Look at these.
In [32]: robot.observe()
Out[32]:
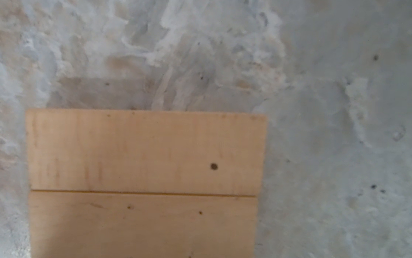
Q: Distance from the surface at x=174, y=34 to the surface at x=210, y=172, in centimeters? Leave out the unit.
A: 4.6
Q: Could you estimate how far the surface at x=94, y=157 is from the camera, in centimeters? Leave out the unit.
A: 7.2
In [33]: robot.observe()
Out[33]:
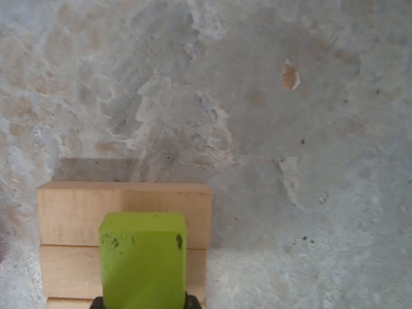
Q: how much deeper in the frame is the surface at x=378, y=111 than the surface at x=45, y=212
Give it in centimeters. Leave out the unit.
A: 3.8
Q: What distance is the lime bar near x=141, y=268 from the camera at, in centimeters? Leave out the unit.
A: 7.8
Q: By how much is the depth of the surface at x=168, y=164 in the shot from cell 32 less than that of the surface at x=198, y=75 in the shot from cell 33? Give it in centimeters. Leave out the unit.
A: 3.3
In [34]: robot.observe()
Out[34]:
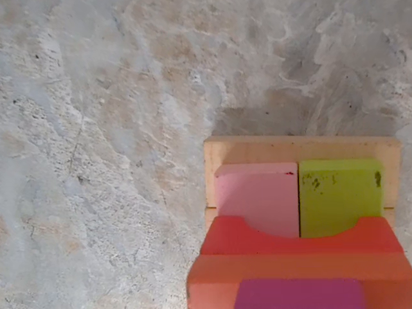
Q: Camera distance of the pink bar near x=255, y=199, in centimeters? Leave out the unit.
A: 15.2
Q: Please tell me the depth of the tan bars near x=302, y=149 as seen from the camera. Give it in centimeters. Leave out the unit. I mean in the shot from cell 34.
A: 15.9
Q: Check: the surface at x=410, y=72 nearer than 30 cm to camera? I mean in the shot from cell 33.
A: Yep
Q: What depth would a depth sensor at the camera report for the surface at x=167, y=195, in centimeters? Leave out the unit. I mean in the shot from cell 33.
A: 9.9
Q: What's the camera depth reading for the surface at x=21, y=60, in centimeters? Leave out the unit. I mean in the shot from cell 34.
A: 19.2
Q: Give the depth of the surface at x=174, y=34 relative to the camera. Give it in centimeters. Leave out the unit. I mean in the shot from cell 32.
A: 8.9
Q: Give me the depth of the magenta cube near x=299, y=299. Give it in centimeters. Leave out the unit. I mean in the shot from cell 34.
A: 10.2
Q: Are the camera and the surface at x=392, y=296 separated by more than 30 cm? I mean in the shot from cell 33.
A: Nope
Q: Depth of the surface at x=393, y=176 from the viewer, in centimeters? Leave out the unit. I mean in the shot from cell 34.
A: 15.5
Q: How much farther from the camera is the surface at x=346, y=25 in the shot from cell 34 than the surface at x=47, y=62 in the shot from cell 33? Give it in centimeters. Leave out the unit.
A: 6.6
